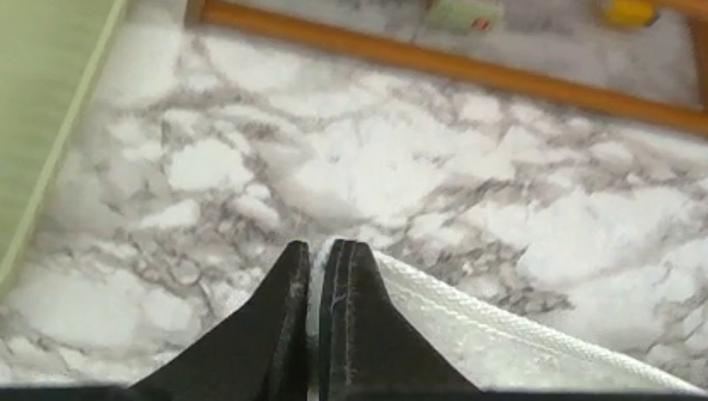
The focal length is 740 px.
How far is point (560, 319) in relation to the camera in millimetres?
561

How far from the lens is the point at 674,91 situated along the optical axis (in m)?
0.681

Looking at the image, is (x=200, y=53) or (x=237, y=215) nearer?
(x=237, y=215)

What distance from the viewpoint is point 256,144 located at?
0.530 m

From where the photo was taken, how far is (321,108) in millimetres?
557

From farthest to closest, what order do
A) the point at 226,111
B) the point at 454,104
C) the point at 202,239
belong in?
1. the point at 454,104
2. the point at 226,111
3. the point at 202,239

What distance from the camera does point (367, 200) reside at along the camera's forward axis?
21.39 inches

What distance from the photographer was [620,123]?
64.7 cm

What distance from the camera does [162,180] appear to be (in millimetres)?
499

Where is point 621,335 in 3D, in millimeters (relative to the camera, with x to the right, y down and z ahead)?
(207, 103, 573)

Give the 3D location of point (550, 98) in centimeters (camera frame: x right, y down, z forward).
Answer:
(16.3, -8.5, 60.9)

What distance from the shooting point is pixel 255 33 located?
0.559 metres

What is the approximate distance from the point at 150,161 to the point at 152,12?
0.118 meters

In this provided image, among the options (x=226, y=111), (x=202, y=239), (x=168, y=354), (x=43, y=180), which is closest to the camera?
(x=43, y=180)

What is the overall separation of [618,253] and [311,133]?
0.267 m

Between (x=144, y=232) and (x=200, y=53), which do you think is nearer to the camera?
(x=144, y=232)

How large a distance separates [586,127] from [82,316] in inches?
16.85

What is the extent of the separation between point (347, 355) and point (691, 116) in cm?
63.7

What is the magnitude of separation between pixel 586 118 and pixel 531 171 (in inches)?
3.26

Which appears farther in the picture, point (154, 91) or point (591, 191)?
point (591, 191)

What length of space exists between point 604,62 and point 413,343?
63.1 centimetres

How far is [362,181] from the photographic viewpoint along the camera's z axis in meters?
0.547

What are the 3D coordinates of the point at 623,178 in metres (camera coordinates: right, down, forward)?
(0.229, -0.019, 0.627)
